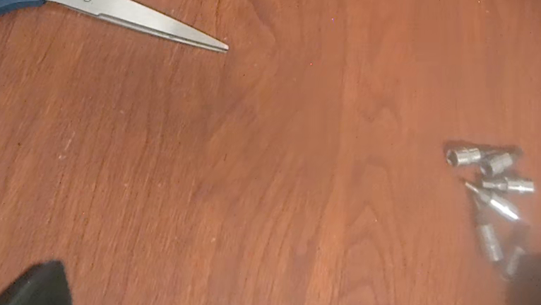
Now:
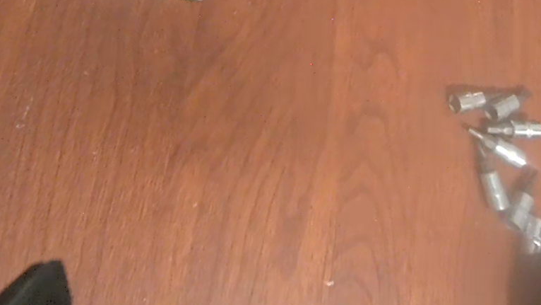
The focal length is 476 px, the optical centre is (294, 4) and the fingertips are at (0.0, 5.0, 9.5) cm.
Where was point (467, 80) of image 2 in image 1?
[463, 137]
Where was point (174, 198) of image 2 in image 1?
[195, 232]
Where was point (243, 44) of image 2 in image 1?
[261, 94]
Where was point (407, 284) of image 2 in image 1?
out of view
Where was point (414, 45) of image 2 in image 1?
[415, 102]
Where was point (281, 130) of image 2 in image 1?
[293, 174]
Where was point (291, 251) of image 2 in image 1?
[299, 289]
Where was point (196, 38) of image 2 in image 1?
[220, 86]
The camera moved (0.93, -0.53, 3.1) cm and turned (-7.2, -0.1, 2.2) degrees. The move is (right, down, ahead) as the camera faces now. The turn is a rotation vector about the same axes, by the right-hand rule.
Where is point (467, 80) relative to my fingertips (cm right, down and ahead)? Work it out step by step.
In image 1: (463, 137)
Lens distortion: small, but non-square pixels can throw off triangulation
Depth ≈ 27.4 cm
Right of the camera ≈ 10.0 cm
Down from the camera ≈ 4.1 cm
From the fingertips = (right, down, depth) − fingertips = (10.0, 4.1, 27.4) − (0.0, 5.0, 9.5) = (10.0, -0.9, 17.9) cm
Between the fingers? no
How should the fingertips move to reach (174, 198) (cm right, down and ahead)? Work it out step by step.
In image 1: (195, 232)
Lens distortion: small
With the camera's turn undone = (195, 232) rotated by (7.2, 0.1, -2.2) degrees = (208, 166)
Disparity in x = 208 − 174 = 34 px
Pixels from centre = 208 − 294 = -86 px
Depth = (focal length × move right − pixels from centre × move ahead) ÷ disparity = (476 × 0.93 − (-86) × 3.1) ÷ 34 = (442.68 − (-266.6)) ÷ 34 = 709.28 ÷ 34 = 20.9 cm
Right of the camera ≈ -5.3 cm
Down from the camera ≈ 8.0 cm
From the fingertips = (right, down, depth) − fingertips = (-5.3, 8.0, 20.9) − (0.0, 5.0, 9.5) = (-5.3, 3.0, 11.4) cm
Between the fingers? no
